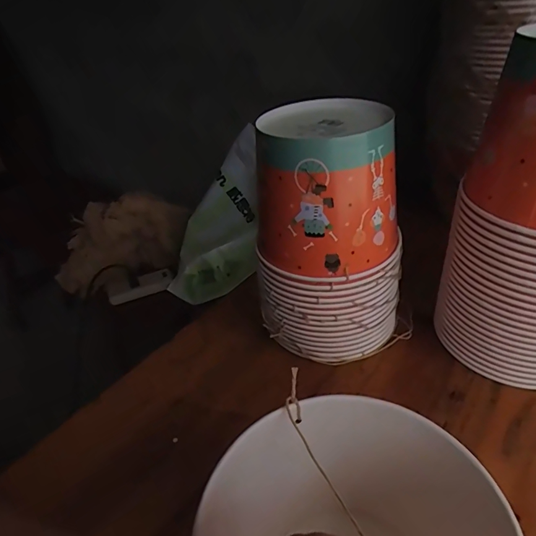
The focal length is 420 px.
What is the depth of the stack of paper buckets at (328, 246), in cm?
45.3
